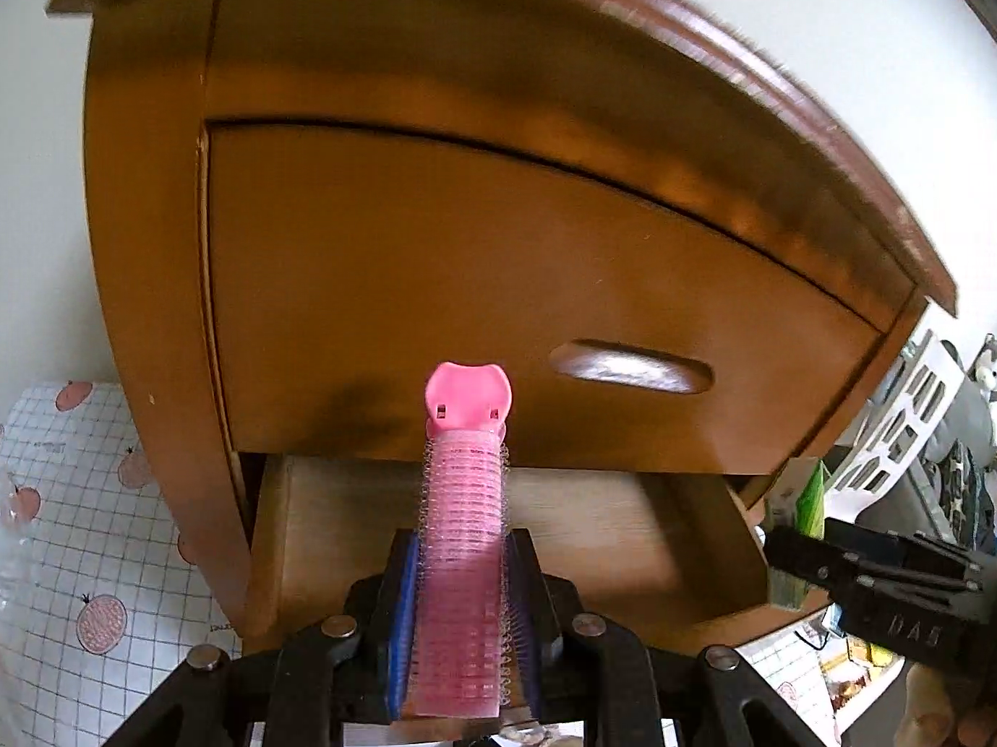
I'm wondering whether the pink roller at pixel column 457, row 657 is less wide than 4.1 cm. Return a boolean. true
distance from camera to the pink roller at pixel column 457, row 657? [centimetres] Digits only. 10.3
